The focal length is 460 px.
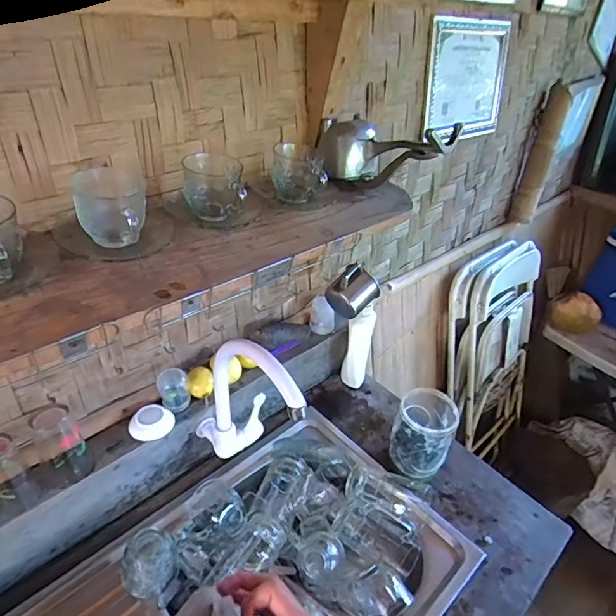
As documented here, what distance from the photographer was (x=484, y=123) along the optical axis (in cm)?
125.5

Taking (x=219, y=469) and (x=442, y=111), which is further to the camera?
(x=442, y=111)

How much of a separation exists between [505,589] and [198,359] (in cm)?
61.4

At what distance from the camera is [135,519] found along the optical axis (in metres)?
0.756

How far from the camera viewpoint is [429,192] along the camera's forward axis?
1.211 m

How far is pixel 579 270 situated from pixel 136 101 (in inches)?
71.32

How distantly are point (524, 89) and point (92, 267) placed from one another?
1389 mm

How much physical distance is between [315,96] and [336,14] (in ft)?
0.402

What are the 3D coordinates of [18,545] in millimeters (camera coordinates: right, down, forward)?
(-400, 328, 630)

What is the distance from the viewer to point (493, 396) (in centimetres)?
158.7

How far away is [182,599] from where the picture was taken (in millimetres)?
691

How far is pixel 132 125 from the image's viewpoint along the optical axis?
603mm

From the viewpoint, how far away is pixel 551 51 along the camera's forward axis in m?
1.463

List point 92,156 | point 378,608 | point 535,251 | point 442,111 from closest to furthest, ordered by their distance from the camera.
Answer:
1. point 92,156
2. point 378,608
3. point 442,111
4. point 535,251

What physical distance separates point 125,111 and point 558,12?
1450 millimetres

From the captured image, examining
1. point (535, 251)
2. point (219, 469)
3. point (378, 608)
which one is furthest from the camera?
point (535, 251)

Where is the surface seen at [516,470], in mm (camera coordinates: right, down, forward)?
(827, 645, 1831)

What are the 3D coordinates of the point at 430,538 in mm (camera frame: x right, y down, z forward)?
(200, 377, 753)

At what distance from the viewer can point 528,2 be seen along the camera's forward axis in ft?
4.055

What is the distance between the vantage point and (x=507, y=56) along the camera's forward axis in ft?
4.114

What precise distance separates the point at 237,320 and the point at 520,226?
47.35 inches

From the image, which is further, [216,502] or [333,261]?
[333,261]
